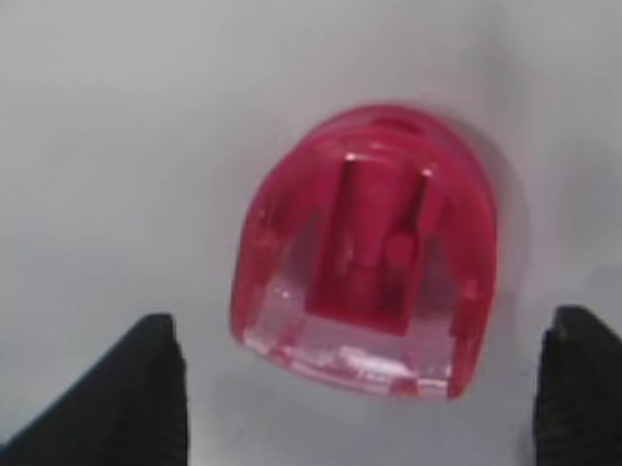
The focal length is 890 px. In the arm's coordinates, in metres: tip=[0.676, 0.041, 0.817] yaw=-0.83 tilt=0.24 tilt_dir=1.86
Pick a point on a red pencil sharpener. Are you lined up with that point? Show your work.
Red pencil sharpener: at (366, 266)
Spot straight below the gripper: (362, 315)
Error right in the image ≈ 0.001 m
Error up in the image ≈ 0.007 m
Image right, in the arm's axes = (cos(yaw), sin(yaw)) = (cos(-0.83), sin(-0.83)) = (0.675, -0.738)
Image up, in the arm's axes = (-sin(yaw), cos(yaw)) = (0.738, 0.675)
Move = error right × image right + error up × image up = 0.001 × (0.675, -0.738) + 0.007 × (0.738, 0.675) = (0.006, 0.004) m
Goal = tip + move = (0.676, 0.041) + (0.006, 0.004) = (0.682, 0.045) m
Distance to move = √(0.006² + 0.004²) = 0.007 m
Lined up (within 0.02 m)? 0.007 < 0.02, so yes
